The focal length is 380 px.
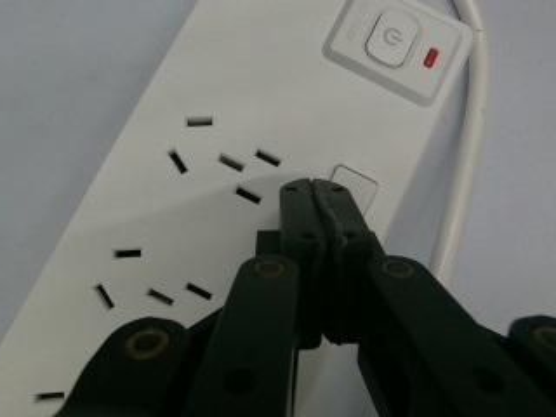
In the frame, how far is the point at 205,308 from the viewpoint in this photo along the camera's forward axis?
0.108 m

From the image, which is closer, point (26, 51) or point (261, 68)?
point (261, 68)

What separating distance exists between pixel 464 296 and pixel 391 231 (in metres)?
0.035

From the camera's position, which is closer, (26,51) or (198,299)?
(198,299)

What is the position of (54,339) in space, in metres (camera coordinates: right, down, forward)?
(-0.062, 0.037, 0.105)

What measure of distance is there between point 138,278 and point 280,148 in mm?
56

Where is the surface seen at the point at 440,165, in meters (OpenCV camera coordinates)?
(0.060, -0.016, 0.139)

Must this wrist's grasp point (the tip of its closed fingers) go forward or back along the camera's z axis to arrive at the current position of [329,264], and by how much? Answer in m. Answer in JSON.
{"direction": "back", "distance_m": 0.033}

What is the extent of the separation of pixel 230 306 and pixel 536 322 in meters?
0.051

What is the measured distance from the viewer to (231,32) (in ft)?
0.384

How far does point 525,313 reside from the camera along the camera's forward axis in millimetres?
135

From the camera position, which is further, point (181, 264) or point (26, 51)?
point (26, 51)

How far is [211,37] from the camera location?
117mm

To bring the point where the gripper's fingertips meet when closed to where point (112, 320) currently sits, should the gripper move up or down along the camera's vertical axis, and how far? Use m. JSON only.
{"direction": "down", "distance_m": 0.025}

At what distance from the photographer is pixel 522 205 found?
5.48 inches

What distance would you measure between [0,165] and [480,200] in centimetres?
17.4

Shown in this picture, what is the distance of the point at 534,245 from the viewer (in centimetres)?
13.8

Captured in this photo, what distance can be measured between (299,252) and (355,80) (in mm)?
66

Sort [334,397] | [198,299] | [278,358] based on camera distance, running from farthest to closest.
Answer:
[334,397]
[198,299]
[278,358]

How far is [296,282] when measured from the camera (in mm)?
68

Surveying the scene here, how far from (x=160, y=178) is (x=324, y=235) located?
0.056 meters

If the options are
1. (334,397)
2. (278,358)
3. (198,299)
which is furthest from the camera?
(334,397)

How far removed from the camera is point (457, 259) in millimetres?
136

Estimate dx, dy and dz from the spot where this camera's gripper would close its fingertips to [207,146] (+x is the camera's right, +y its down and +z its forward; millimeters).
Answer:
(-33, -25, 0)

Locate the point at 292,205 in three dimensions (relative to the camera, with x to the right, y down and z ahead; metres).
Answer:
(0.003, -0.001, 0.088)

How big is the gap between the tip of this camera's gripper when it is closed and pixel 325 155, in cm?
2.3

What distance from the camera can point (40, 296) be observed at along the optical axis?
0.106 meters
